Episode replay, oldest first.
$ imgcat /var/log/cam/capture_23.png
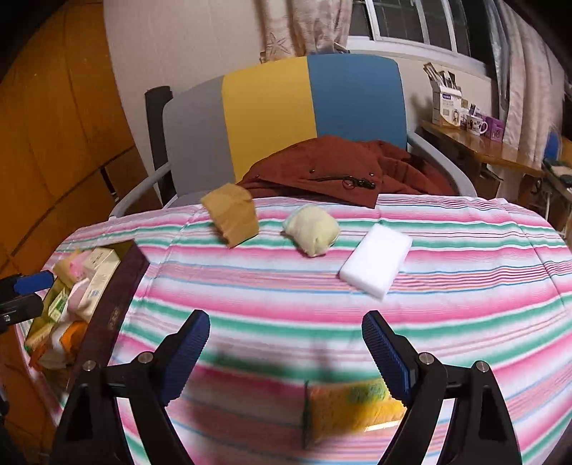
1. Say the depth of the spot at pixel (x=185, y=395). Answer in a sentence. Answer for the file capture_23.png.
The camera is 0.168 metres from the spot at pixel (x=185, y=395).
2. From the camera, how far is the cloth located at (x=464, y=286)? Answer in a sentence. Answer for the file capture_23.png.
The depth is 0.205 metres.
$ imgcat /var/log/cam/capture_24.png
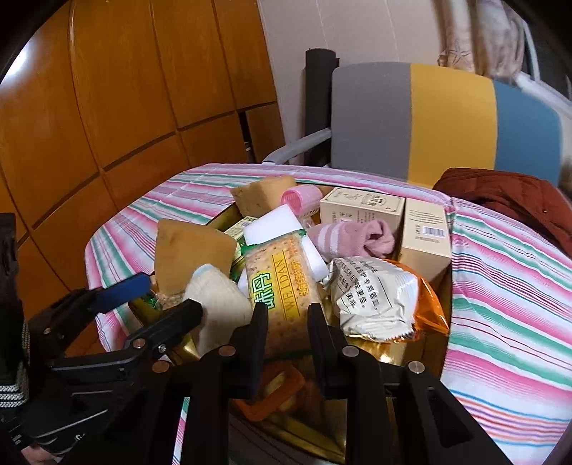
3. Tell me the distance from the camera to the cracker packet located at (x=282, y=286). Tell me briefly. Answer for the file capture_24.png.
Looks like 0.153 metres.
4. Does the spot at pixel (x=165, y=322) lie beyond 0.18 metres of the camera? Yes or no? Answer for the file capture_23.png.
yes
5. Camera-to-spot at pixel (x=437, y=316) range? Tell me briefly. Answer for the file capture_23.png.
Depth: 0.191 metres.
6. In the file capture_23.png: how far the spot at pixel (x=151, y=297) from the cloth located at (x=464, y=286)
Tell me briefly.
Close to 0.426 metres.
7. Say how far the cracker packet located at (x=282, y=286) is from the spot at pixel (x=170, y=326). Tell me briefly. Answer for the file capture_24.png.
approx 0.080 metres
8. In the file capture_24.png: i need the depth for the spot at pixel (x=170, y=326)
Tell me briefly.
Maybe 0.102 metres.
